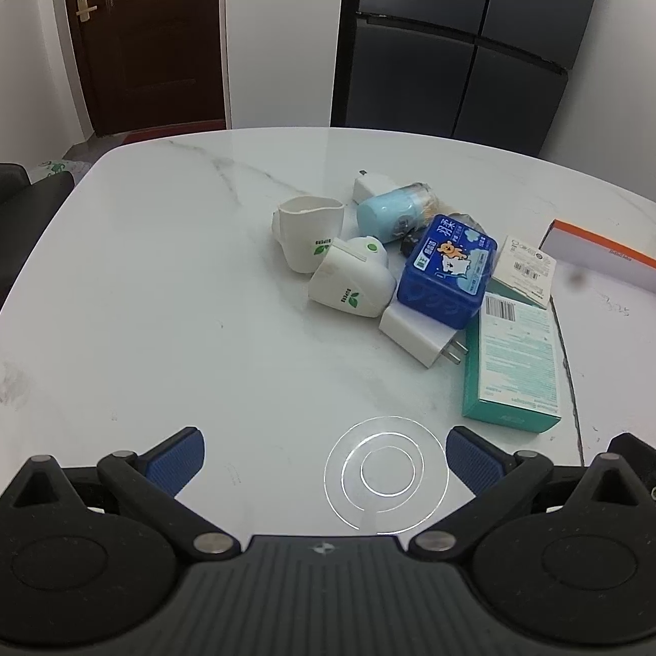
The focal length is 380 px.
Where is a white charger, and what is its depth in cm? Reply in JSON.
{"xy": [424, 338], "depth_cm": 25.9}
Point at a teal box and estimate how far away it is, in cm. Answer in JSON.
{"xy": [511, 388], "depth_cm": 23.5}
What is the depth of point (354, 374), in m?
0.27
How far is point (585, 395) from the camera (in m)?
0.27
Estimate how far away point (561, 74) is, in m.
0.90
